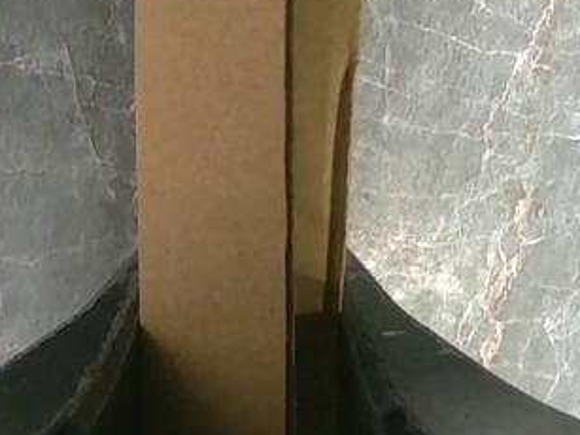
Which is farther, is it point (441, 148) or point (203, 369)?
point (441, 148)

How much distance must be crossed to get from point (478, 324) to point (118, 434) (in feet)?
0.425

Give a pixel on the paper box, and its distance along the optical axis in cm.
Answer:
(212, 78), 9.1 cm

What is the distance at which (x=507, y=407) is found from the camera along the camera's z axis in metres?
0.078

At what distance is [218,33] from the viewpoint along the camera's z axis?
9.0 centimetres

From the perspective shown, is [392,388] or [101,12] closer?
[392,388]

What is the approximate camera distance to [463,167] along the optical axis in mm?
188

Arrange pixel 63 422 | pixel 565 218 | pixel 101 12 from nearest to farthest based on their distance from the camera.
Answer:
pixel 63 422, pixel 101 12, pixel 565 218

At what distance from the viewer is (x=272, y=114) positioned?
90 mm

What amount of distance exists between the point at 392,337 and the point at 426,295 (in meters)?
0.102

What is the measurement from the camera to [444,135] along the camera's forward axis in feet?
0.607

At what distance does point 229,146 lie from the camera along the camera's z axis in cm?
9.3

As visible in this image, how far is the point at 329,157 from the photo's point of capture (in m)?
0.103

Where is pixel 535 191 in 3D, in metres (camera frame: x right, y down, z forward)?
(0.056, -0.006, 0.191)

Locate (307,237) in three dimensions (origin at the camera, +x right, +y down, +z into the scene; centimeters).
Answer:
(0.2, 0.2, 10.5)

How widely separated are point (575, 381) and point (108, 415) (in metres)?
0.155

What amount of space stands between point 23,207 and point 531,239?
0.118 meters

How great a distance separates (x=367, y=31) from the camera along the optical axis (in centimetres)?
17.6
